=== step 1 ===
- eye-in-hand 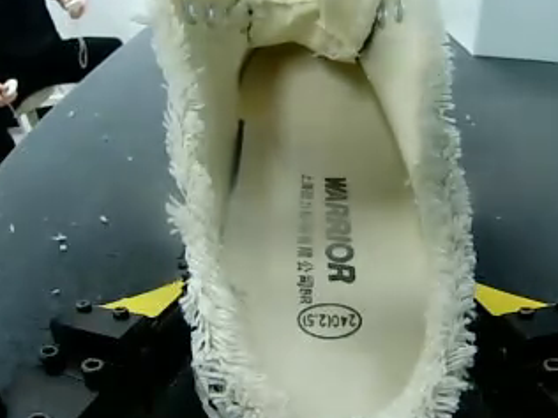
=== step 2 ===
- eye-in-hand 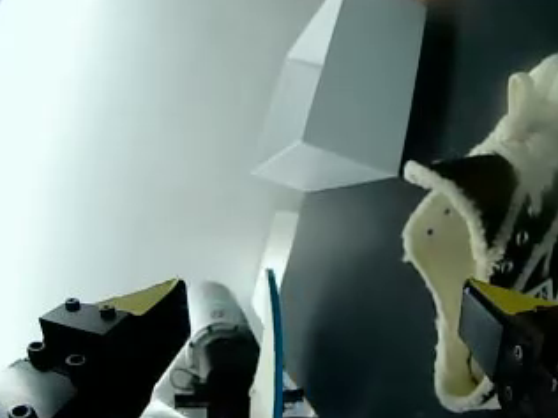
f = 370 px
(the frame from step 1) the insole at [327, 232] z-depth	11.9 cm
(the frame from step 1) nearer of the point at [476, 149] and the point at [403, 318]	the point at [403, 318]
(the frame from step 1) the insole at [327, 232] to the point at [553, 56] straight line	34.5 cm
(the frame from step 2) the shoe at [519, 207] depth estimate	16.3 cm
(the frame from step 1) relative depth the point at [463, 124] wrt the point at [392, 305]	10.8 cm
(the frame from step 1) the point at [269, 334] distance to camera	9.7 cm
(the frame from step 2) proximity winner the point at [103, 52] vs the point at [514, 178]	the point at [514, 178]
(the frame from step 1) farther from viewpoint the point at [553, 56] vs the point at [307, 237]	the point at [553, 56]
